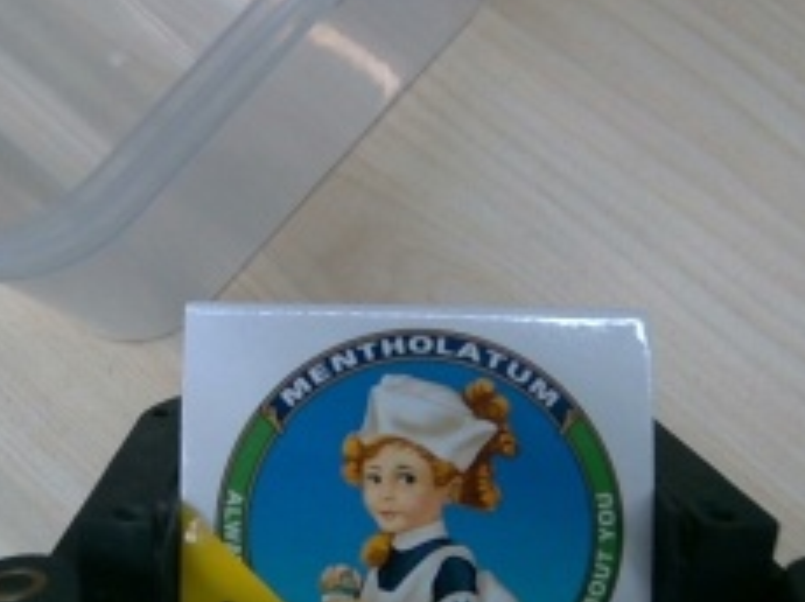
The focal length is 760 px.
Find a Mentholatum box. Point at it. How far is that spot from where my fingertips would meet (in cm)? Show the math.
Where the fingertips would meet: pixel (384, 449), depth ≈ 11.2 cm
Mentholatum box: pixel (421, 456), depth ≈ 7.8 cm
Forward = object depth - fingertip depth = 7.8 - 11.2 = -3.4 cm
Right of the fingertips ≈ 0.1 cm
Down from the fingertips ≈ -0.1 cm
Straight-line distance = sqrt(forward^2 + right^2 + down^2) = sqrt((-3.4)^2 + 0.1^2 + (-0.1)^2) = 3.4 cm
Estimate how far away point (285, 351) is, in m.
0.079
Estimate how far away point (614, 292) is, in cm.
22.6
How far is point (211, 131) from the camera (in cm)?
23.5
